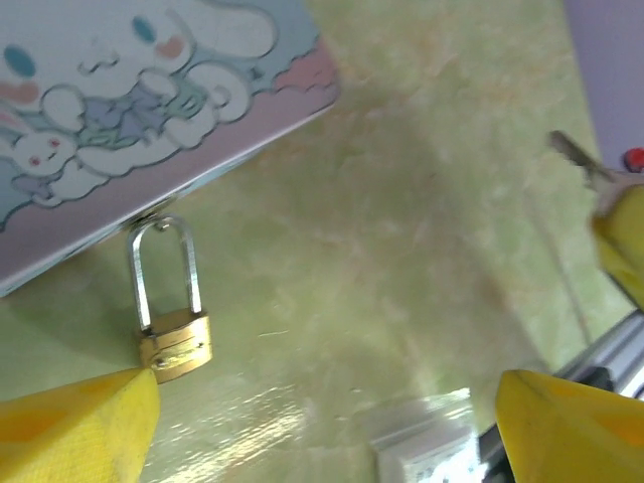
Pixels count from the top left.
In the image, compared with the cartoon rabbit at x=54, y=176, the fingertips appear lower.
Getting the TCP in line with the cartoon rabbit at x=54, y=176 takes 7.0 centimeters to the left and 3.8 centimeters up.
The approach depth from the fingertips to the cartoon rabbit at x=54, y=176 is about 2.5 centimeters.
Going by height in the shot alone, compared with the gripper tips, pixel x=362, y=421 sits lower.
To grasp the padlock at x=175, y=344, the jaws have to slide left.
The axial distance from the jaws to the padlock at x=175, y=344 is 5.2 centimeters.
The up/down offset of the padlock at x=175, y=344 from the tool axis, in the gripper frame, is 4.5 centimeters down.
